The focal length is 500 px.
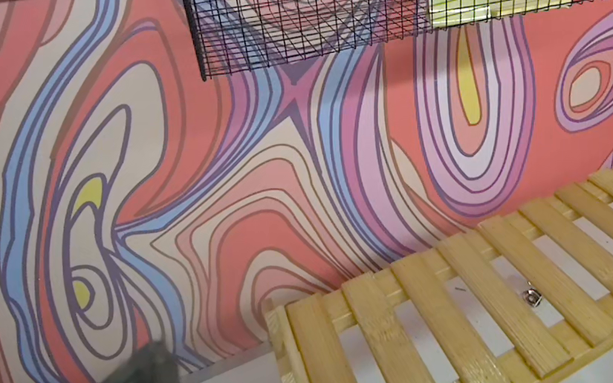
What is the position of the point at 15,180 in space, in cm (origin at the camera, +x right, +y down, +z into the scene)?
(-26.2, -1.8, 54.3)

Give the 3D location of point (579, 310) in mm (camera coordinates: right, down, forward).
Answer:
(138, 57, 243)

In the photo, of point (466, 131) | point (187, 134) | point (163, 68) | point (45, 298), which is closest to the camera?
point (163, 68)

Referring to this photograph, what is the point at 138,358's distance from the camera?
0.335 ft

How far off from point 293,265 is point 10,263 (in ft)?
0.92

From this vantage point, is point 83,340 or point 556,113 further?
point 556,113

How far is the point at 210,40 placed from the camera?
521 mm

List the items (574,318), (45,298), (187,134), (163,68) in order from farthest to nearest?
(45,298), (187,134), (163,68), (574,318)

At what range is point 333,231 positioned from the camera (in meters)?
0.66

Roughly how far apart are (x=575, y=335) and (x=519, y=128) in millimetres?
490

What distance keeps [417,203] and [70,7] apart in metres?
0.44

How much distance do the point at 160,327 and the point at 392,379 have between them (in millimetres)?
457

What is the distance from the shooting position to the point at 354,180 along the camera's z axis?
2.092 feet

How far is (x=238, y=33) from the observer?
0.52 meters

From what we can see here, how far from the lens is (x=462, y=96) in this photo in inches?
24.60

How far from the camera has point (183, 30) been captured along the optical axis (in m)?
0.52

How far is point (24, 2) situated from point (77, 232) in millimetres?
216

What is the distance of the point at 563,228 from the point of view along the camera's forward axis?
28.9cm

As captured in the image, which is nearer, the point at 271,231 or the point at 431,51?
the point at 431,51

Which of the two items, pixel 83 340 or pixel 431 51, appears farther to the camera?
pixel 83 340

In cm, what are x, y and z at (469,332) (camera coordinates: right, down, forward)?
(8.2, 6.4, 25.0)

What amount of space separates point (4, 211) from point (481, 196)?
549 millimetres

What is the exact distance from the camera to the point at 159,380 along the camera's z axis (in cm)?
10.6
